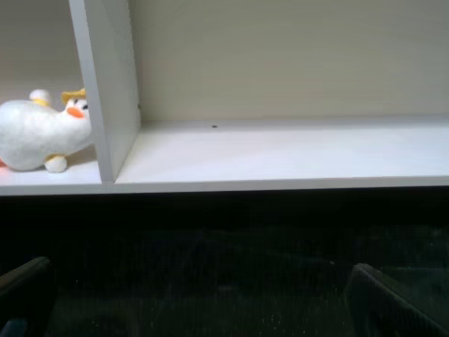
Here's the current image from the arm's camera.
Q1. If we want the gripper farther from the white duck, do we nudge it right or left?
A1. right

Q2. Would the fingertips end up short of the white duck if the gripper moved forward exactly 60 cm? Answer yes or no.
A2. No

